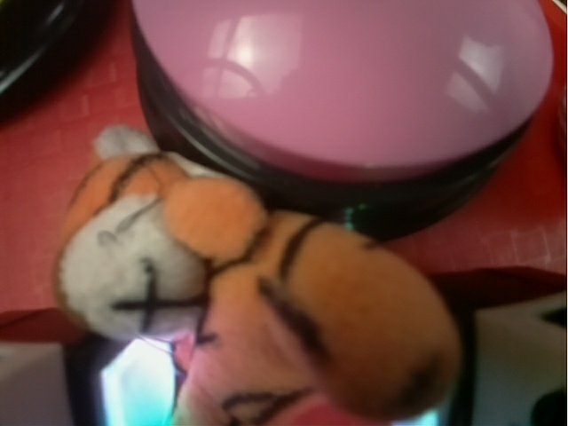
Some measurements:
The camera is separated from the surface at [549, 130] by 74 mm.
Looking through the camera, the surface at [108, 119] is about 77 mm away.
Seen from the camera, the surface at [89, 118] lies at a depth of 77 mm.
